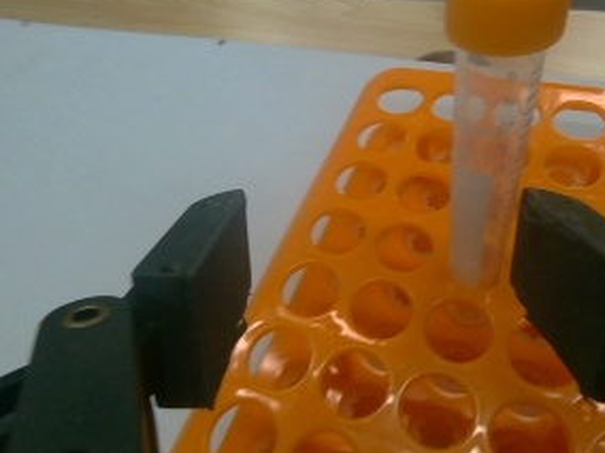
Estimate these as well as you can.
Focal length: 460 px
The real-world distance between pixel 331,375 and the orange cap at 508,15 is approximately 9.6 cm.
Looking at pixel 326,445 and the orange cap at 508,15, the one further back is pixel 326,445.
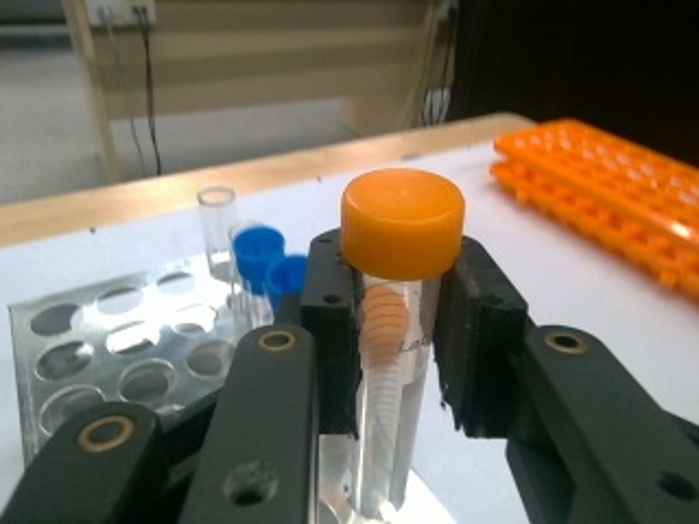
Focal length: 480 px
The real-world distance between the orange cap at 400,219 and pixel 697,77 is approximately 123.0 cm.
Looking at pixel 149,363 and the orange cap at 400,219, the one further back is pixel 149,363.
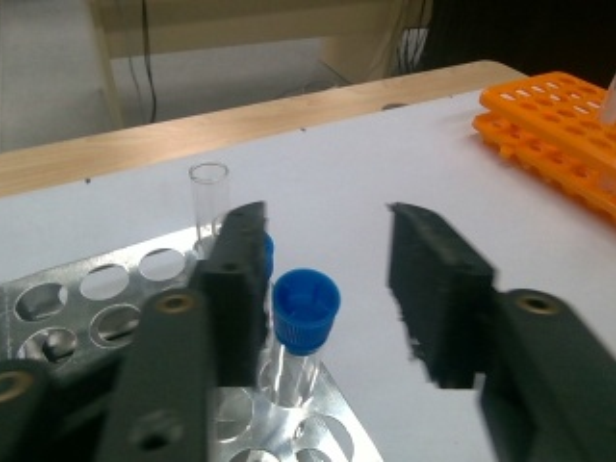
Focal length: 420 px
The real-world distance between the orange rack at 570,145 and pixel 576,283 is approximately 11.8 cm.
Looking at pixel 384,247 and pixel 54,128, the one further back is pixel 54,128.
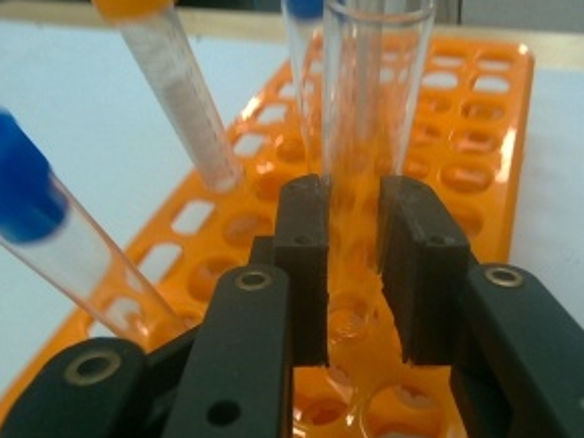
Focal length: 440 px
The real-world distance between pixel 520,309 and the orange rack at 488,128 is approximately 13.0 cm.
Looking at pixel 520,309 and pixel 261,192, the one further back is pixel 261,192.
